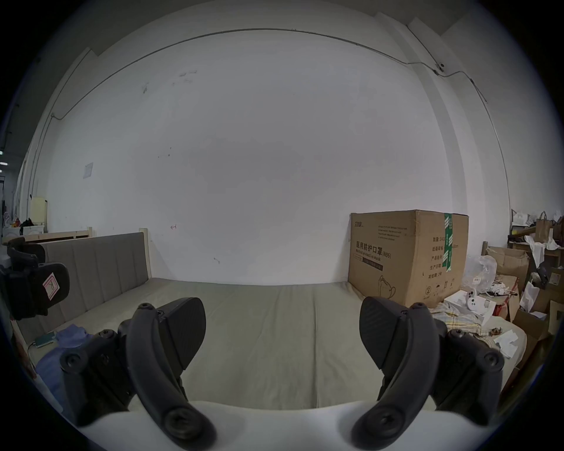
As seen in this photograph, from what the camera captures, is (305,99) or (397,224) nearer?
(397,224)

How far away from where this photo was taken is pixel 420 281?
1.704 ft

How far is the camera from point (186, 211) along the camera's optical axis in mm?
1026

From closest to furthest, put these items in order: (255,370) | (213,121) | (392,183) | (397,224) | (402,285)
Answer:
(255,370), (402,285), (397,224), (213,121), (392,183)

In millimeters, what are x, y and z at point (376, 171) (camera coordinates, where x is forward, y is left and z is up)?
(1105, -727, 416)

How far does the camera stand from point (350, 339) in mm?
490

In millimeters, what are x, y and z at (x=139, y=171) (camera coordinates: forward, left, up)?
(968, 1140, 432)

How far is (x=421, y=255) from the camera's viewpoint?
0.515 m

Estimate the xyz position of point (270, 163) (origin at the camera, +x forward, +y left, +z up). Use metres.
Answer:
(1.060, 0.076, 0.414)

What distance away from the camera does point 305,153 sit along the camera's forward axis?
42.18 inches

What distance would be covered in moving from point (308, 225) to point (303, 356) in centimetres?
80.1

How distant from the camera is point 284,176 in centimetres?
107.0

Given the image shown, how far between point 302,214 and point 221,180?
1.903 ft

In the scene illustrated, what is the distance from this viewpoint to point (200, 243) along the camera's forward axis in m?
1.042

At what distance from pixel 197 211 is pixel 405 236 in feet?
3.890

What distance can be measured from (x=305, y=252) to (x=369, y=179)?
0.722 meters

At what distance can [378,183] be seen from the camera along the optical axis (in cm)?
111.1

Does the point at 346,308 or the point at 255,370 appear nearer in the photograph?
the point at 255,370

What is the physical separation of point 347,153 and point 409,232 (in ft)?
2.548

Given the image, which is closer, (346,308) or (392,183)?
(346,308)

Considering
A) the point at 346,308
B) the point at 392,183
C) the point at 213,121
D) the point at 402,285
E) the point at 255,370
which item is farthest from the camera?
the point at 392,183

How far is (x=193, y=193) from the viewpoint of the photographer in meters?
1.025

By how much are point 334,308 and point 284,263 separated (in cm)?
46.0
